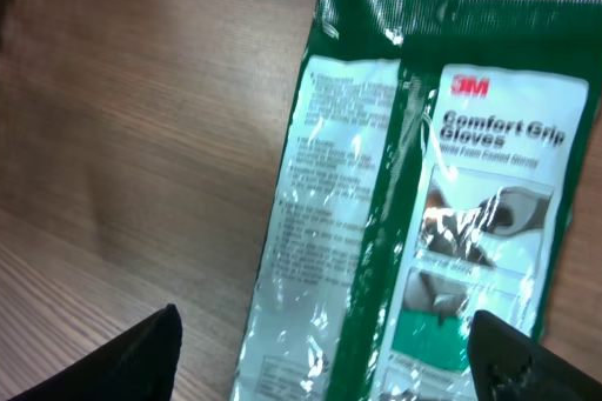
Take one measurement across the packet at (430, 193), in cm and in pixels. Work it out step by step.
Real size ≈ 13.4 cm
Edge pixels: (281, 162), (567, 223)
Size in the image = sqrt((567 - 281)^2 + (223 - 162)^2) = 292 px
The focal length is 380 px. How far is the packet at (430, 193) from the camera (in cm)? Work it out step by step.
Depth = focal length * real size / size in the image = 380 * 13.4 / 292 = 17.4 cm
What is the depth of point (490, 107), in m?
0.169
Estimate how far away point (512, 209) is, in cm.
16.2
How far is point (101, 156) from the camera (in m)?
0.262
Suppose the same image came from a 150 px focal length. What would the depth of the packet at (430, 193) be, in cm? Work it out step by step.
Depth = focal length * real size / size in the image = 150 * 13.4 / 292 = 6.9 cm
